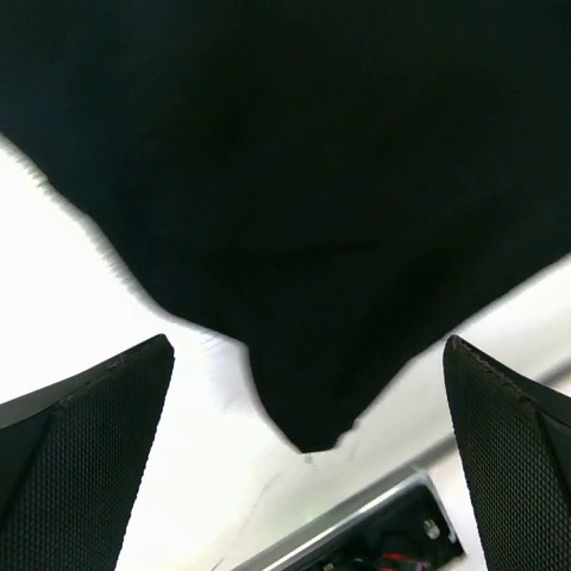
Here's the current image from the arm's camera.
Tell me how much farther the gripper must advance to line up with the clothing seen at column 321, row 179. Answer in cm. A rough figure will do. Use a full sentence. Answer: For the fingertips to be even with the clothing seen at column 321, row 179, the arm must advance 13 cm.
